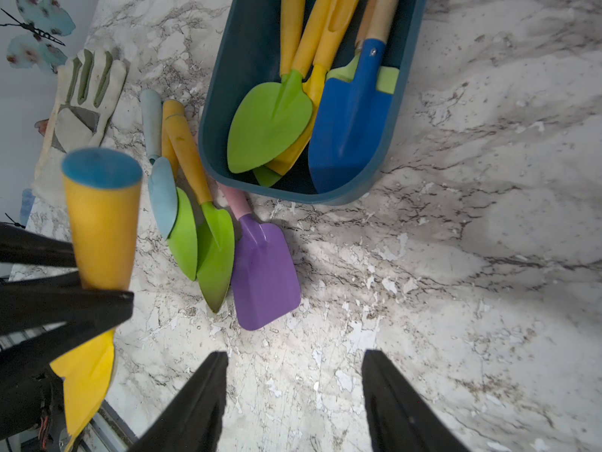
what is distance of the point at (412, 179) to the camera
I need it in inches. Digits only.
8.4
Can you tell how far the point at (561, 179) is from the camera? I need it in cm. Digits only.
18.0
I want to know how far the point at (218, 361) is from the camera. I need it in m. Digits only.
0.086
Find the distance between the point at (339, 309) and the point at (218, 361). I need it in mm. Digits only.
151
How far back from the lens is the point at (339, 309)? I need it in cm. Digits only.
22.2
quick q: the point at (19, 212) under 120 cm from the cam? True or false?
true
